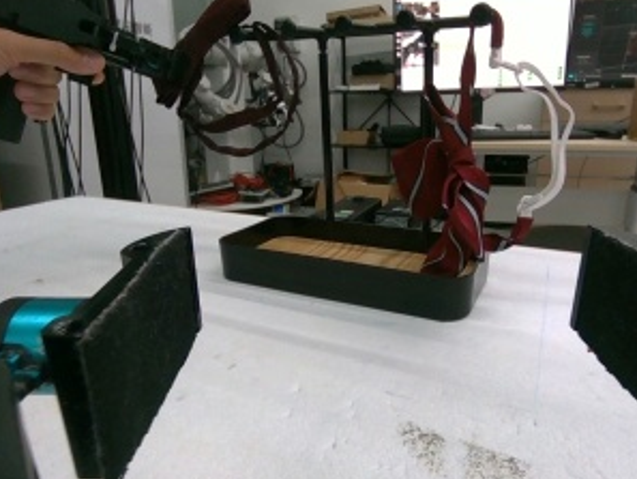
Now find how far the top bar at (397,22) is from point (498,7).
(a) 384cm
(b) 152cm
(c) 242cm
=> b
Given the top bar at (397,22) and point (76,147), return the one farther from the camera.
(a) point (76,147)
(b) the top bar at (397,22)
=> a
How far back from the lens is point (608,185)?
(a) 171cm
(b) 307cm
(c) 986cm
(d) 550cm
=> a
How far is point (16,48) located from point (183,175)?
(a) 244cm
(b) 114cm
=> a
Of the two, point (183,175) and point (294,374), which is closest to the camera?
(a) point (183,175)
(b) point (294,374)
=> b
